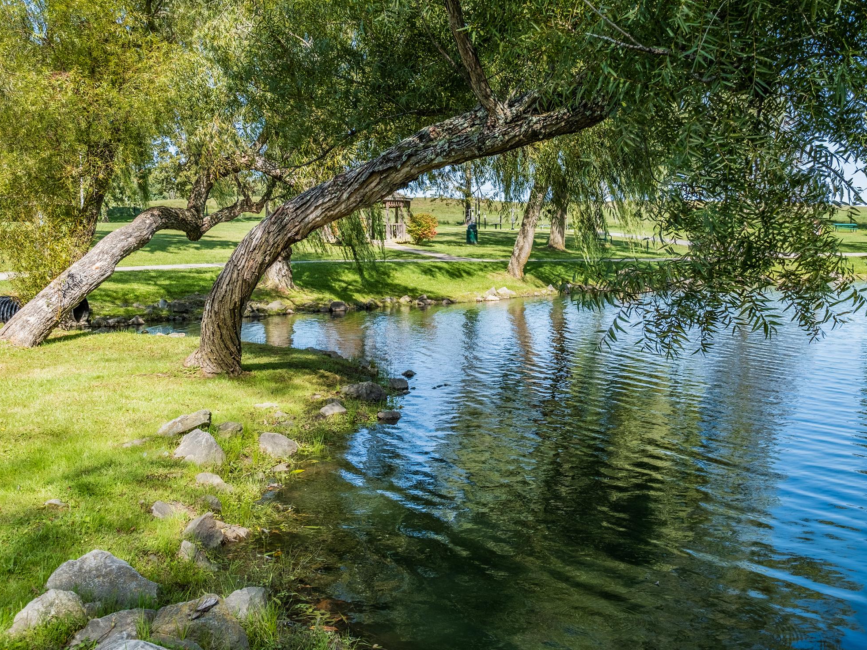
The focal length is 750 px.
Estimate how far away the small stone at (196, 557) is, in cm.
653.9
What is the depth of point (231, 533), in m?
7.32
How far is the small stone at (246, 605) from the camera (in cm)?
559.0
